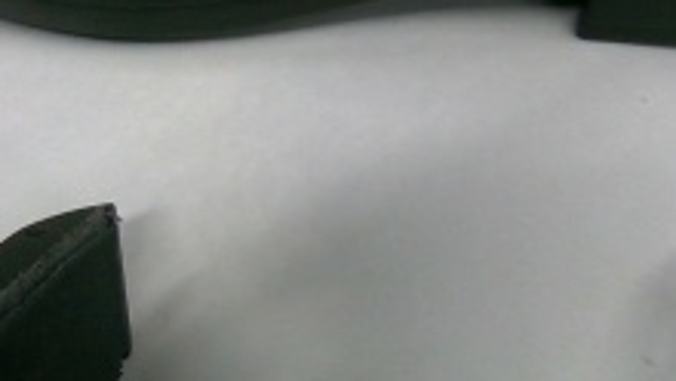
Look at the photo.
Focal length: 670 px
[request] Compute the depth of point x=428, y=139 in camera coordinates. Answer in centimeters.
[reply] around 12.5 centimeters
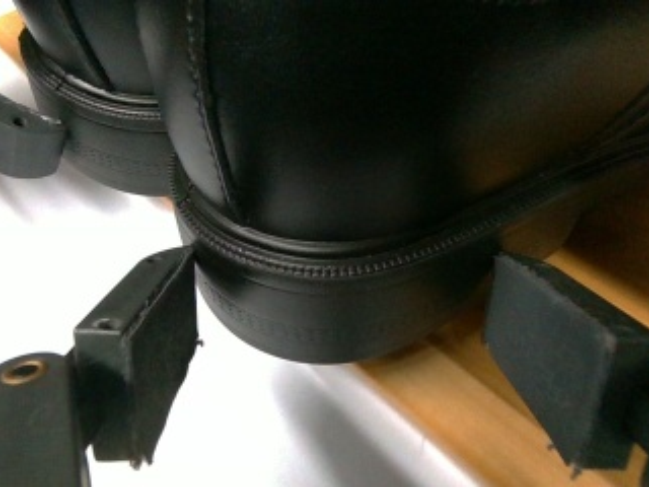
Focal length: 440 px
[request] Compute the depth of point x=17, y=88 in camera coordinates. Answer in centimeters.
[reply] around 22.9 centimeters
